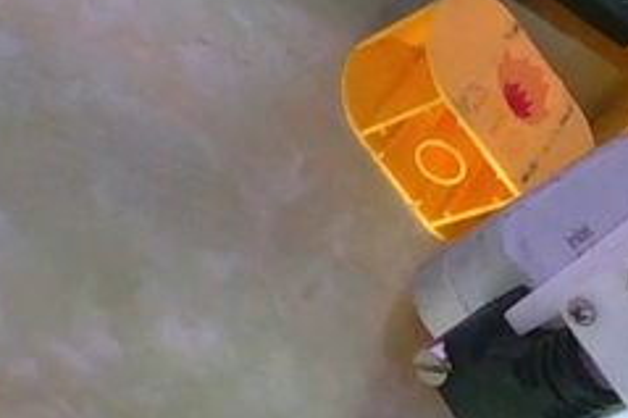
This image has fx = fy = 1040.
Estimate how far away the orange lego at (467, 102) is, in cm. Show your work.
Actual span: about 4.8 cm
Edge pixels: (378, 162), (540, 54)
Span in the image = sqrt((540 - 378)^2 + (162 - 54)^2) = 195 px
Depth = focal length * actual span / span in the image = 1040 * 4.8 / 195 = 25.6 cm
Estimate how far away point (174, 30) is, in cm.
23.9
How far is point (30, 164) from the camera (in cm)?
21.0
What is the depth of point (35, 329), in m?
0.202
